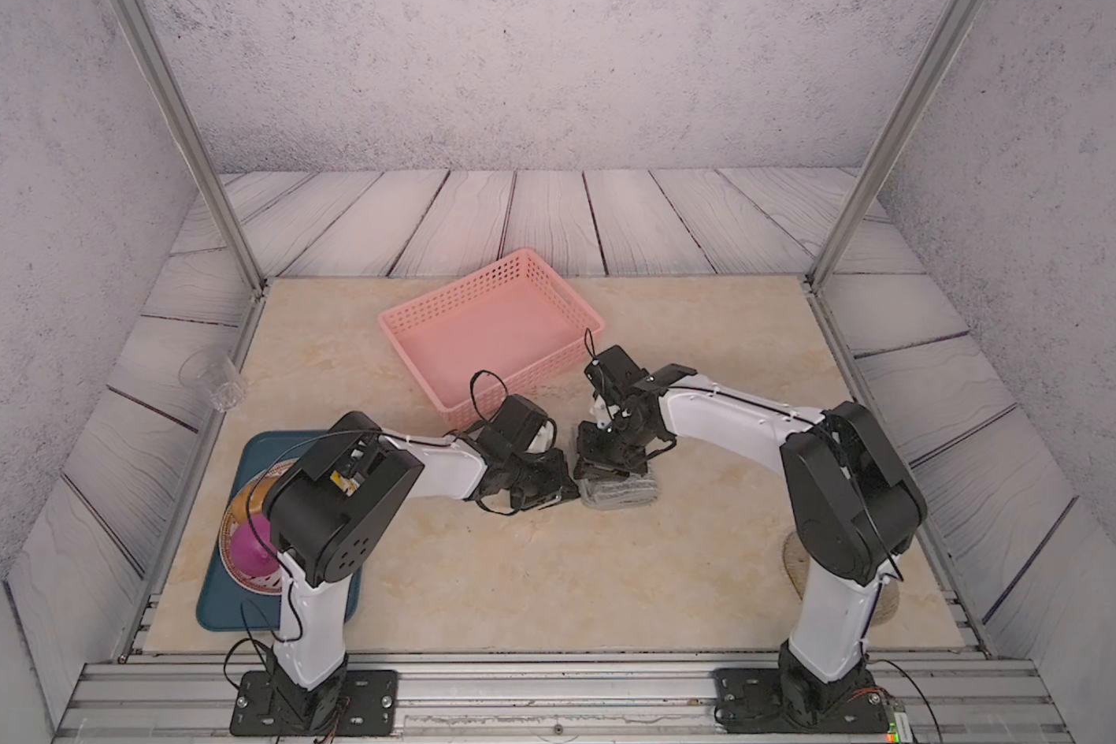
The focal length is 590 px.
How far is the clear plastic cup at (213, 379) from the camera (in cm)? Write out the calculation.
Edge pixels: (188, 354), (238, 404)
Physical span ≈ 11.9 cm
Span in the image = sqrt((238 - 188)^2 + (404 - 354)^2) = 71 px
Distance from the camera = focal length * physical span / span in the image = 590 * 11.9 / 71 = 98.9 cm
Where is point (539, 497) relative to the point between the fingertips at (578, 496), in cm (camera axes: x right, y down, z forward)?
-6.4, -2.0, -7.6
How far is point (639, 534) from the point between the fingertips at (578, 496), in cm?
10.5
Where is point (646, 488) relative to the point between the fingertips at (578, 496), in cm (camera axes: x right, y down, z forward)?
10.0, -2.0, -2.6
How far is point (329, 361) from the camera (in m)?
1.112
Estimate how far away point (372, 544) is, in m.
0.534
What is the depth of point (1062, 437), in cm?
73.0
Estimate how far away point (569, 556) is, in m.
0.871
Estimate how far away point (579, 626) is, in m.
0.806
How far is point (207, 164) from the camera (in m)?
1.045
